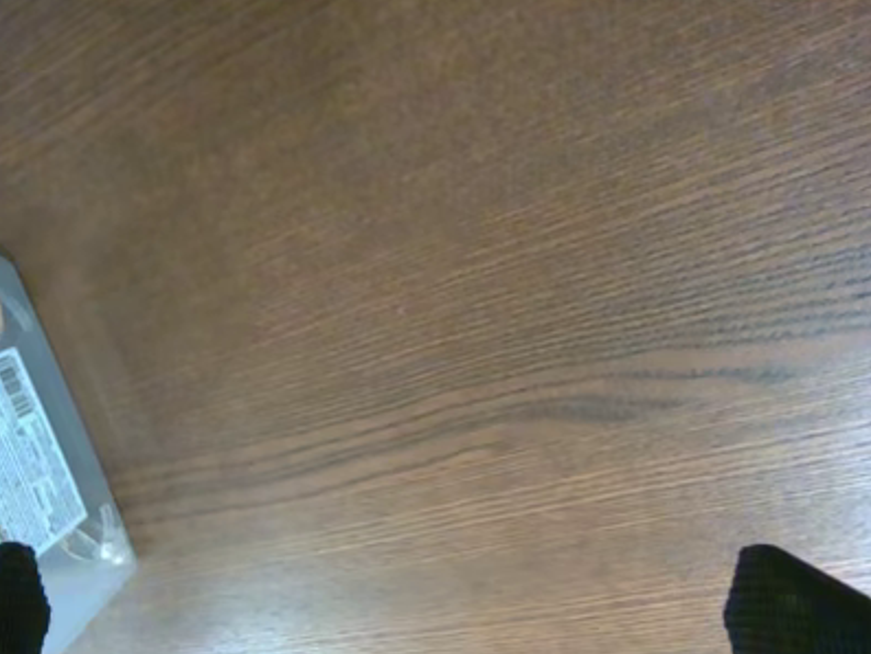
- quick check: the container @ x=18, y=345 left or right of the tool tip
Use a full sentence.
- Relative to the gripper, the container @ x=18, y=345 is on the left.
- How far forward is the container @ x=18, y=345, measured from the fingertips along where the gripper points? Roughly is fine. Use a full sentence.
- The forward distance from the fingertips along the gripper's axis to the container @ x=18, y=345 is 200 millimetres.
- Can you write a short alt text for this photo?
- A mostly bare brown tabletop seen from above, with part of a greyish plastic-looking object bearing a white printed label at the left edge.
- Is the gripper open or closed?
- The gripper looks open, with its dark fingertips far apart.
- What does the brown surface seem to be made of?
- It looks like wood, or a material with a wood-grain finish.
